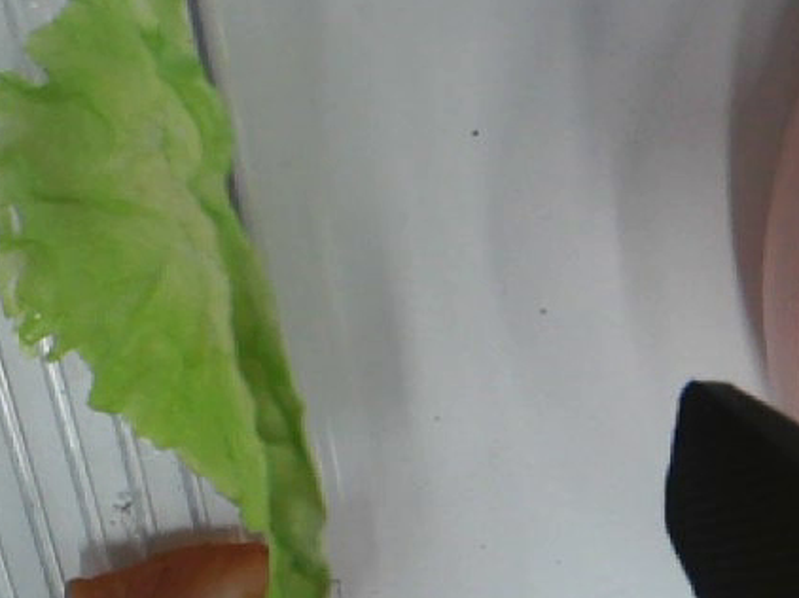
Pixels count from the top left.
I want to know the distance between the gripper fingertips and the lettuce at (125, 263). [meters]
My estimate: 0.063 m.
